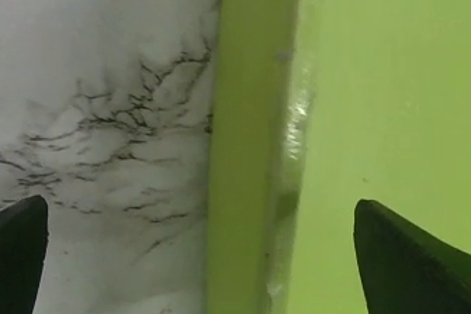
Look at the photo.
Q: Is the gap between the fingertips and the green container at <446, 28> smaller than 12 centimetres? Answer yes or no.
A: no
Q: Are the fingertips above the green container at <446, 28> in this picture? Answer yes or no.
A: no
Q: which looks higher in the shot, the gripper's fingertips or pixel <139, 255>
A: the gripper's fingertips
